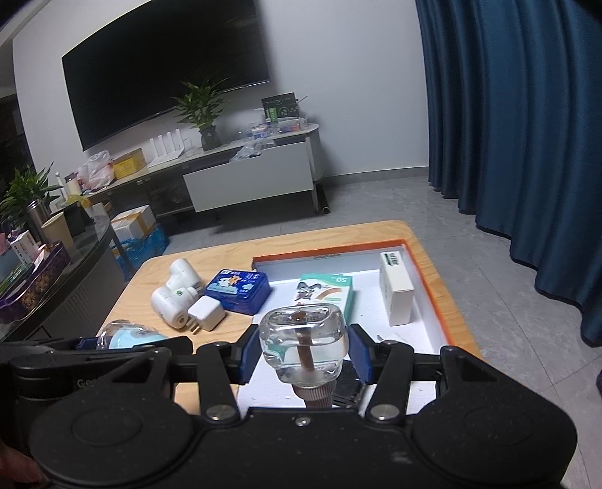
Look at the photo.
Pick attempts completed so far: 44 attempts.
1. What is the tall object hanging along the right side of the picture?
It is a dark blue curtain.
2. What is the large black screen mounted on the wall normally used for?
Watching programmes or displaying video
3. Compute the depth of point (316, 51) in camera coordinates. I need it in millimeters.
1216
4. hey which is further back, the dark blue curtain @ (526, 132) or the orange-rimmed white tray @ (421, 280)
dark blue curtain
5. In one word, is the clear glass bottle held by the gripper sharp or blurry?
Sharp
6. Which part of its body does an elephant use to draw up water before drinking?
Its trunk
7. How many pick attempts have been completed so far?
A total of 44 pick attempts have been completed.
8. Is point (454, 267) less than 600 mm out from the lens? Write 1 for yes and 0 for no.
0
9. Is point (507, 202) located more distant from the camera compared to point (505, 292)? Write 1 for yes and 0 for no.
1
